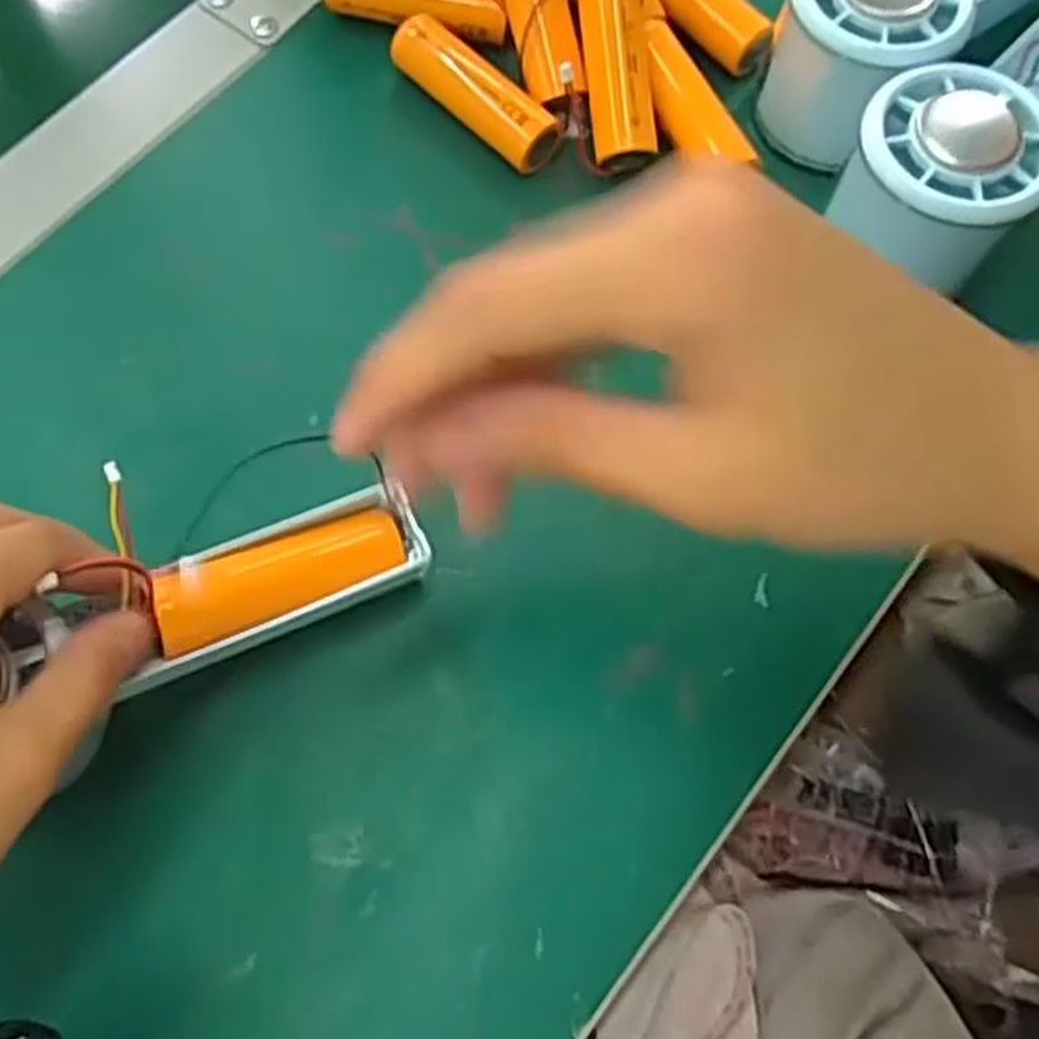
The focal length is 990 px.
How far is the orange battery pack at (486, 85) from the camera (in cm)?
35.9
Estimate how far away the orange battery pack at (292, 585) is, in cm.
27.1
